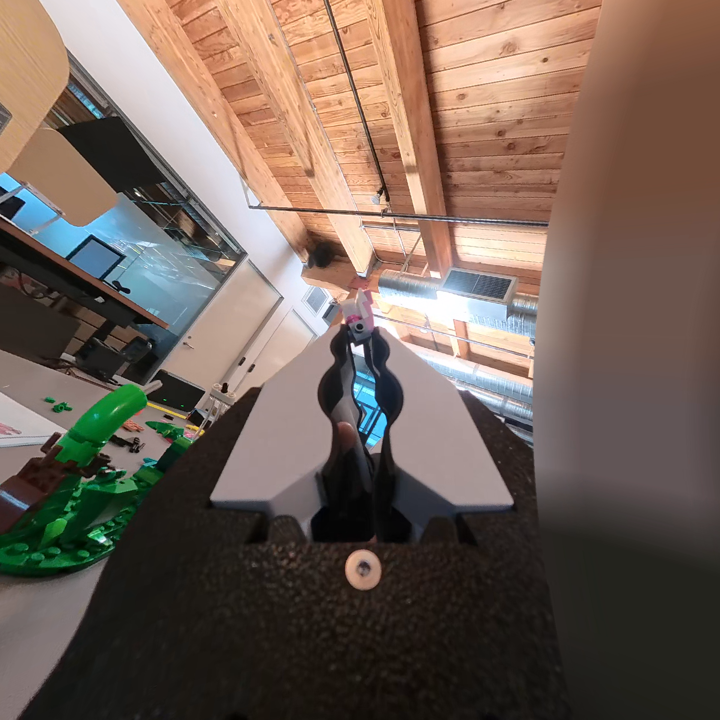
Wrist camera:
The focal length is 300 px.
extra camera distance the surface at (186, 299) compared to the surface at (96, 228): 90 cm
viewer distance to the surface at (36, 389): 31 cm
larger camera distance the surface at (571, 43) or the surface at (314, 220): The surface at (314, 220)
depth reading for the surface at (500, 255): 345 cm
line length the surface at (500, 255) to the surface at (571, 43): 183 cm
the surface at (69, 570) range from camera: 13 cm
